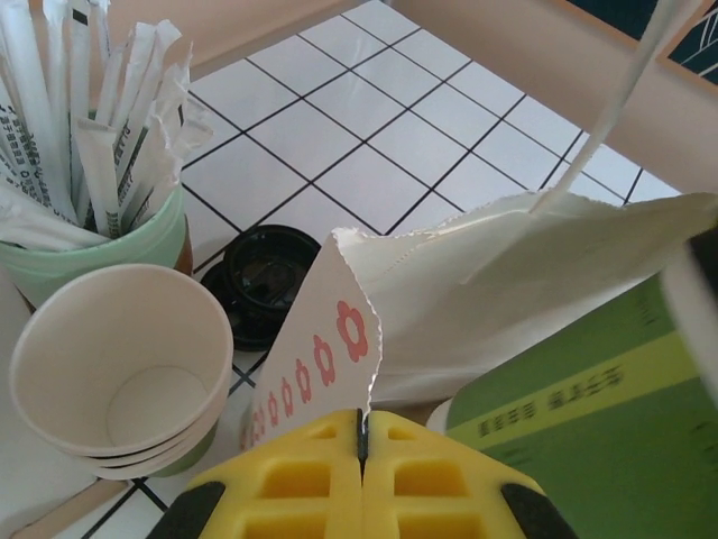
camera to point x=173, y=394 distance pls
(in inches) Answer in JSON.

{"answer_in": 11.3}

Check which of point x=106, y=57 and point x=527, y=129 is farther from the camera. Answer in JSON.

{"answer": "point x=527, y=129"}

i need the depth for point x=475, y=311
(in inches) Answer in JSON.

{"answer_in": 7.1}

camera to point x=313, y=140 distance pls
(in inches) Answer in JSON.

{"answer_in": 20.3}

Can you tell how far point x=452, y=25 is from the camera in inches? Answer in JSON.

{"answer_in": 29.1}

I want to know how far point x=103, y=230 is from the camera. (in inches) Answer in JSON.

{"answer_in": 10.0}

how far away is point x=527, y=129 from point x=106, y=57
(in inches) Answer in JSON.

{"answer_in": 21.7}

